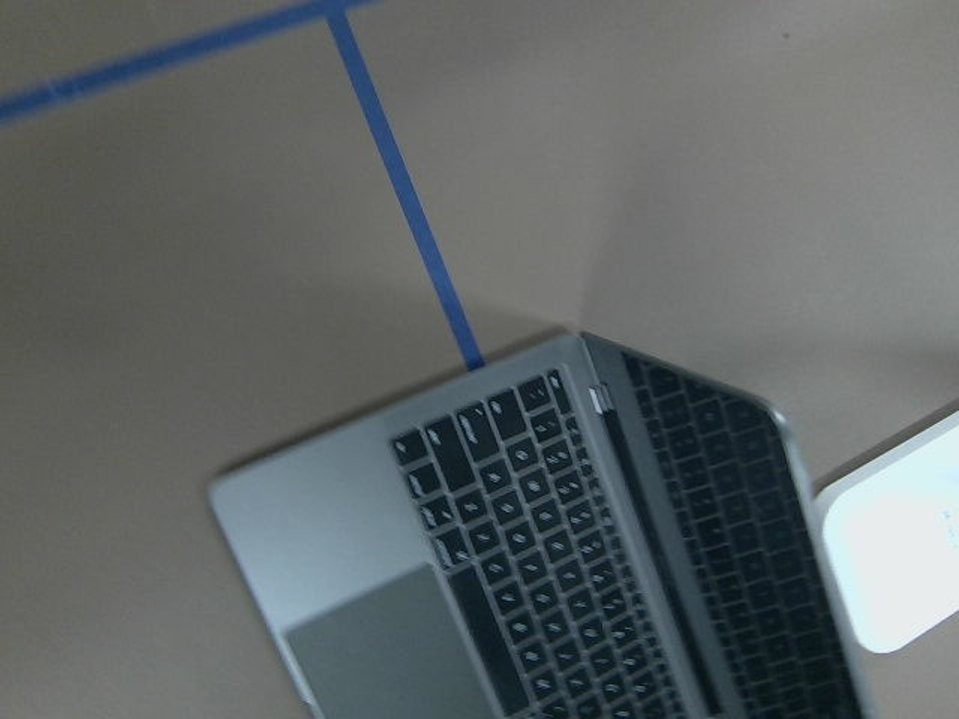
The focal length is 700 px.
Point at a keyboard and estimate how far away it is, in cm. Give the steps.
Position in the image: (498, 472)
Edge pixels: (458, 604), (621, 542)
Size in the image = sqrt((621 - 458)^2 + (604 - 542)^2) = 174 px
True size ≈ 10.1 cm
Distance from the camera = focal length * true size / size in the image = 700 * 10.1 / 174 = 40.6 cm
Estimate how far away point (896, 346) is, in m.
0.445
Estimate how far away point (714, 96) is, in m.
0.401
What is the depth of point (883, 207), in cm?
43.4
